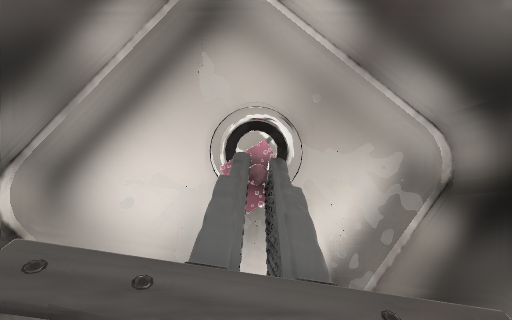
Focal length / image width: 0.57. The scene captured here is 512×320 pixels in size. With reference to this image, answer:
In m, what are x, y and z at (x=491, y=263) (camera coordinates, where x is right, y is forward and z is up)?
(0.159, 0.201, -0.070)

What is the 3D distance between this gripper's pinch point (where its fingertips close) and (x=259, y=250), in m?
0.108

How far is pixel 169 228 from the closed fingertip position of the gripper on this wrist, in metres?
0.123

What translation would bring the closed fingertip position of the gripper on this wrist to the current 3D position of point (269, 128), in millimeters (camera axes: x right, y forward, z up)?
(12, 89, 39)

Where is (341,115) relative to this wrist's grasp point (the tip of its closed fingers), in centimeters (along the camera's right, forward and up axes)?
(8.6, 9.6, 5.3)

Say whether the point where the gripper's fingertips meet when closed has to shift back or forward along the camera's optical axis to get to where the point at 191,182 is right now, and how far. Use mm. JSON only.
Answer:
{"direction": "forward", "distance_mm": 78}

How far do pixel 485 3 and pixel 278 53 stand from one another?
0.562 ft

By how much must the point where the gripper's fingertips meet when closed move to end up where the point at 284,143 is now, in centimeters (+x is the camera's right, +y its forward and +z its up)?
(2.7, 8.8, 2.4)

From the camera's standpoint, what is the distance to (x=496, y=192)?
240 millimetres

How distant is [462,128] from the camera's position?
282mm

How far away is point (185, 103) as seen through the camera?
29.6 centimetres

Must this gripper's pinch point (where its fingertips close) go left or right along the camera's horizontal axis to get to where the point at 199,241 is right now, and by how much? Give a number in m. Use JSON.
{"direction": "left", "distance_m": 0.021}

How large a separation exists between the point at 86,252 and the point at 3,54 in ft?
0.697

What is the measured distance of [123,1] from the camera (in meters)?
0.261

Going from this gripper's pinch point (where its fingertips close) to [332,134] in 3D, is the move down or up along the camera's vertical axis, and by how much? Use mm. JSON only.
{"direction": "up", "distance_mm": 33}

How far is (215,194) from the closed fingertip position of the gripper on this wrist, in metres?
0.074

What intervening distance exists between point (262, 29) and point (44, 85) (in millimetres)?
208

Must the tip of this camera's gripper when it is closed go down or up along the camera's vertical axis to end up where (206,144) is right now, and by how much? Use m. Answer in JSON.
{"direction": "up", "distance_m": 0.023}

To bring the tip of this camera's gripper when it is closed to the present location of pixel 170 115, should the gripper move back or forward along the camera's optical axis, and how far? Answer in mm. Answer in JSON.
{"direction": "forward", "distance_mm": 85}

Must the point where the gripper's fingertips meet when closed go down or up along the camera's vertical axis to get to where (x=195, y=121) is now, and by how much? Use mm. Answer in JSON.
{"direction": "up", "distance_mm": 46}
